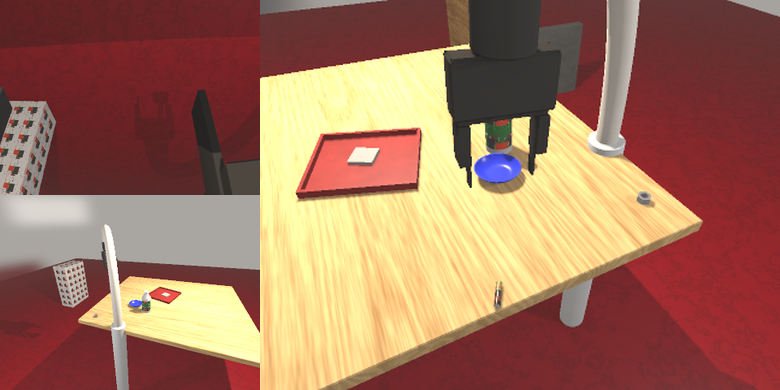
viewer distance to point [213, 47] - 134 cm
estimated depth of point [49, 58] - 144 cm
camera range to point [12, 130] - 159 cm
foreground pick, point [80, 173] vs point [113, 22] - Point [113, 22]
